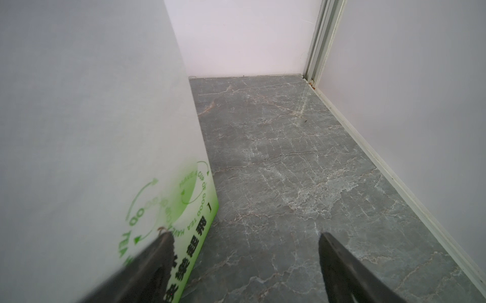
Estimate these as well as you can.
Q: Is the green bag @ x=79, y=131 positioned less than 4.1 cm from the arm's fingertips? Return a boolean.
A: false
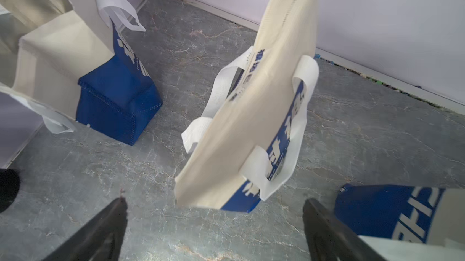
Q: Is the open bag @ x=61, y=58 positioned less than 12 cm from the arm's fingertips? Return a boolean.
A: false
